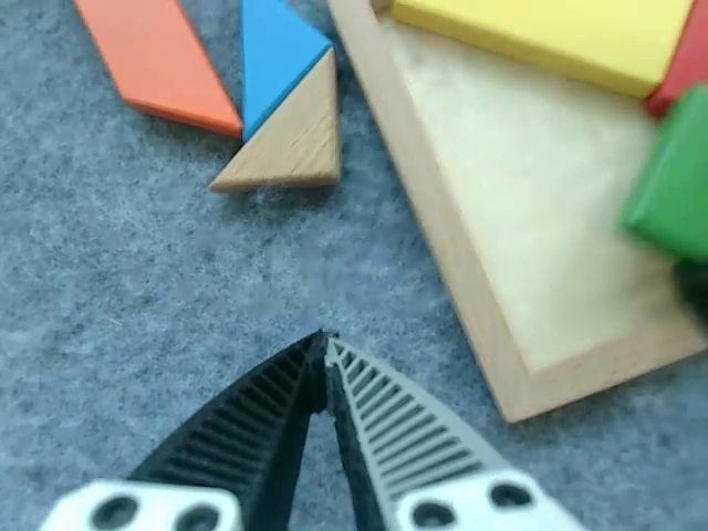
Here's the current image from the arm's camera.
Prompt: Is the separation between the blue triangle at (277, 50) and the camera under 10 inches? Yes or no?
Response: Yes

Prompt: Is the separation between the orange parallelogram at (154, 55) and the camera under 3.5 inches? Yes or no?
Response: No

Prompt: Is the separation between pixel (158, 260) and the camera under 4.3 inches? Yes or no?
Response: No

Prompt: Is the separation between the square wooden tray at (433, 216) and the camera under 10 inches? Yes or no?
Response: Yes

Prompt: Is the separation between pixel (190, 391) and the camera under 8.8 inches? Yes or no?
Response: Yes

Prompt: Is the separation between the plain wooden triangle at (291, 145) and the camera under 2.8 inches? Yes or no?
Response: No

